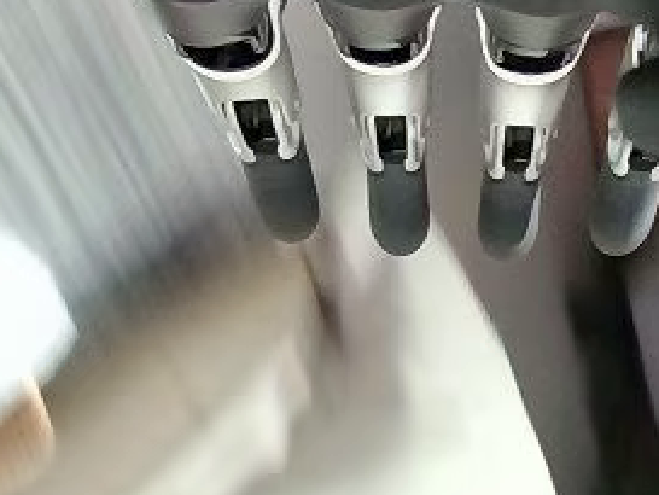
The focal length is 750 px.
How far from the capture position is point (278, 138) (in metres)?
0.155

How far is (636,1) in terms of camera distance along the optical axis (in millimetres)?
59

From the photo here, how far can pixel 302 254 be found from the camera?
0.761m

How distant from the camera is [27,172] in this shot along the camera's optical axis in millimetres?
792

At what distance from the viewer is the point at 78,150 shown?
841 mm

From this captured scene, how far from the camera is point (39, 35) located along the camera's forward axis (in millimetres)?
840

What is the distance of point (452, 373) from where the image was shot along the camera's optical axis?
0.640m

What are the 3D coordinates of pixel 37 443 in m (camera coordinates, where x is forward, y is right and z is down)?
(0.494, -0.184, 0.126)

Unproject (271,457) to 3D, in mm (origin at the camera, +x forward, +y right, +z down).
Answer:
(563, -44, 159)

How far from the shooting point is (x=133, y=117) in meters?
0.907

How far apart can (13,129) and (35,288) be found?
0.361 meters

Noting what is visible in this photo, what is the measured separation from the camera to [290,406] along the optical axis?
635 mm

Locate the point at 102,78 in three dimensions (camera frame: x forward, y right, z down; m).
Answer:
(0.884, -0.230, -0.169)
